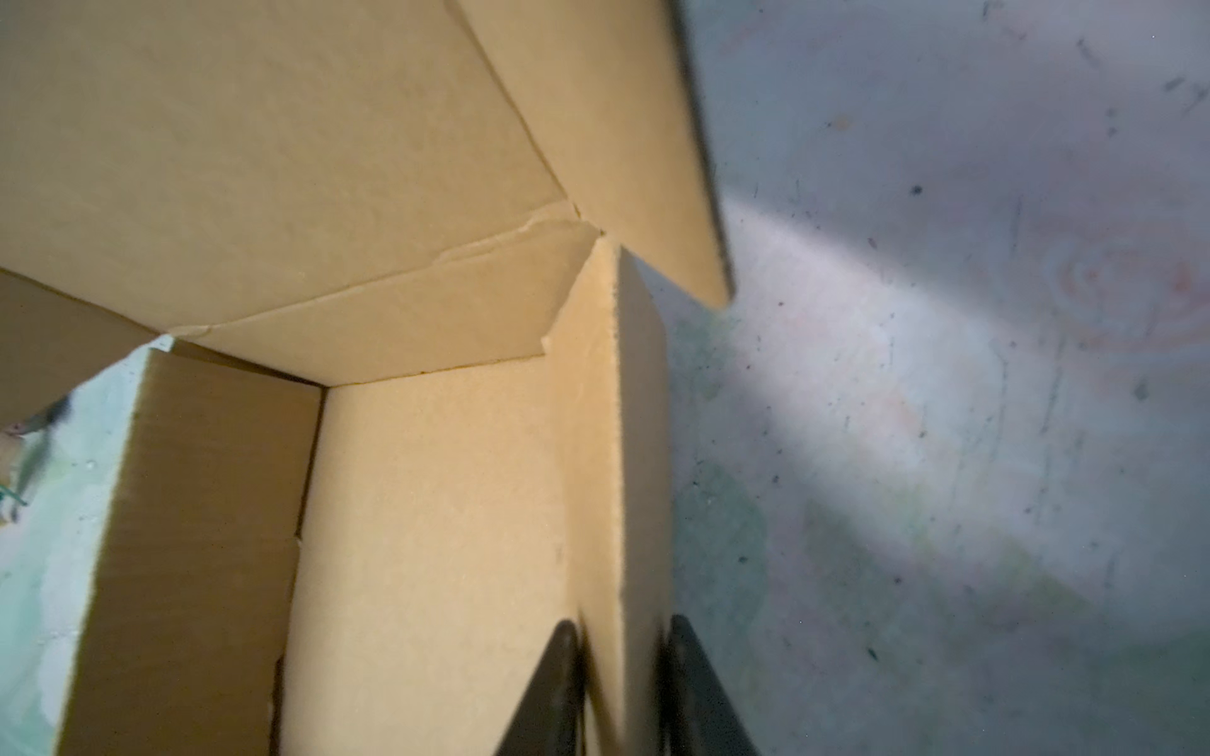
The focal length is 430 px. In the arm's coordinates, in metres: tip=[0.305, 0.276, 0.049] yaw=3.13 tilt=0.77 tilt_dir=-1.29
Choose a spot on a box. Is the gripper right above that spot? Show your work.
Box: pixel (355, 193)
Going straight down, the gripper lands at: (610, 639)
Gap right in the picture ~ -0.032 m
Gap up in the picture ~ 0.076 m
Picture right, in the arm's axes = (cos(yaw), sin(yaw)) = (cos(3.13), sin(3.13)) = (-1.000, 0.012)
Picture up, in the arm's axes = (-sin(yaw), cos(yaw)) = (-0.012, -1.000)
Move = gap right * picture right + gap up * picture up = -0.032 * (-1.000, 0.012) + 0.076 * (-0.012, -1.000) = (0.031, -0.076) m
Target = tip + move = (0.305, 0.276) + (0.031, -0.076) = (0.336, 0.200) m
Distance to move = sqrt(0.031**2 + (-0.076)**2) = 0.082 m
Lined up (within 0.02 m)? 0.082 >= 0.02, so no
